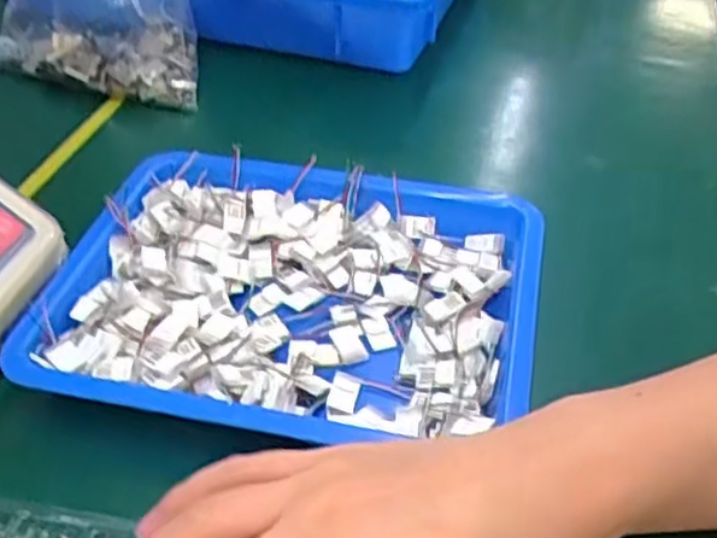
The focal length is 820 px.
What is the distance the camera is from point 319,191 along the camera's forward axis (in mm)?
436

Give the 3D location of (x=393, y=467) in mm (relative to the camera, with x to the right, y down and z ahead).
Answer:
(11, 63, 260)

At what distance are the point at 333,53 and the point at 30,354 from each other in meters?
0.32

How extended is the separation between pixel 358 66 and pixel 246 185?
0.17 metres

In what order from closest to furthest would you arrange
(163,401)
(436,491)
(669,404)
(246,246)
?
(436,491) → (669,404) → (163,401) → (246,246)

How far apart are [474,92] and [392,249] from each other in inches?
9.08

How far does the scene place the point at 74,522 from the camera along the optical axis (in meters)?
0.30

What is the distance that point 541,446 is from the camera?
26.2 centimetres

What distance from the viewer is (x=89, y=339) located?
35.2 centimetres

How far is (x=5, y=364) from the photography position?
0.33 meters

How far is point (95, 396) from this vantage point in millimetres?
323

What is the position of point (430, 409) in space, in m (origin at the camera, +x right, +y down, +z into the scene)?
(0.029, 0.057, 0.332)

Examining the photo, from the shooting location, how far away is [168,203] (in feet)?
1.38

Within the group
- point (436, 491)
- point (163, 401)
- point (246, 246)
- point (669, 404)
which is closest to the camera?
point (436, 491)

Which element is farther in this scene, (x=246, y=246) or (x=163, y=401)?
(x=246, y=246)

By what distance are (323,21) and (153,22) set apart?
0.12 m

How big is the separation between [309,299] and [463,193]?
0.10 m

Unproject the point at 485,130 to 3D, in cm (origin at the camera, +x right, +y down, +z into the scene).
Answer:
(9.3, -10.1, 60.0)

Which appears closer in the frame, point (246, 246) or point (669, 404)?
point (669, 404)

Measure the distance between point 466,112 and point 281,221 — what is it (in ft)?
0.78

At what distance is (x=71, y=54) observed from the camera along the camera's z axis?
56.9 centimetres

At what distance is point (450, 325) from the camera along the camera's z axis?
0.37 meters

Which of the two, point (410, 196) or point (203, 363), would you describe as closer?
point (203, 363)
